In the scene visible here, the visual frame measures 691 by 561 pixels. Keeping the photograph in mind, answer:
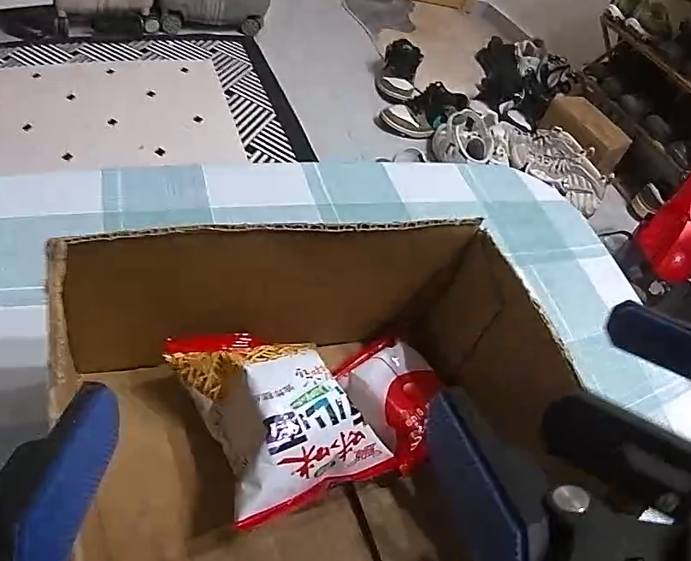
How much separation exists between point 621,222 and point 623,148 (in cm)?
20.9

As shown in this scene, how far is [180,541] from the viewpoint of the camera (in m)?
0.206

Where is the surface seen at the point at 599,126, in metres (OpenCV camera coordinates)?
(0.744, -0.426, 1.347)

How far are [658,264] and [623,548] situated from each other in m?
0.929

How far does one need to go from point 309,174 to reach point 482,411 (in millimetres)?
225

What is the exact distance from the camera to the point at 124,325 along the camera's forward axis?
0.731 feet

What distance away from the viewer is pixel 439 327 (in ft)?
0.938

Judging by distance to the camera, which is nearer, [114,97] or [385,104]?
[114,97]

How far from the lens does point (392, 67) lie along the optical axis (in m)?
1.406

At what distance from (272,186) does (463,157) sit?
795 mm

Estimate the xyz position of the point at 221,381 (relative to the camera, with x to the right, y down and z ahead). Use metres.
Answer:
(-0.053, 0.045, 0.223)

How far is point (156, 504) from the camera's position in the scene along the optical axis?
0.214 metres

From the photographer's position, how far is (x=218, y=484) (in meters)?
0.229

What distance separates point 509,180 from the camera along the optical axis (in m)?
0.473

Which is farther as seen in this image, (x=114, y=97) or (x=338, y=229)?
(x=114, y=97)

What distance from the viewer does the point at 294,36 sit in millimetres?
1522

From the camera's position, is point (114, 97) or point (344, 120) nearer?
point (114, 97)

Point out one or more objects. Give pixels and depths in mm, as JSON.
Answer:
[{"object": "white noodle-snack bag", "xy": [301, 431], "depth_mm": 205}, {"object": "open cardboard box", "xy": [254, 251], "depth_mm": 211}]
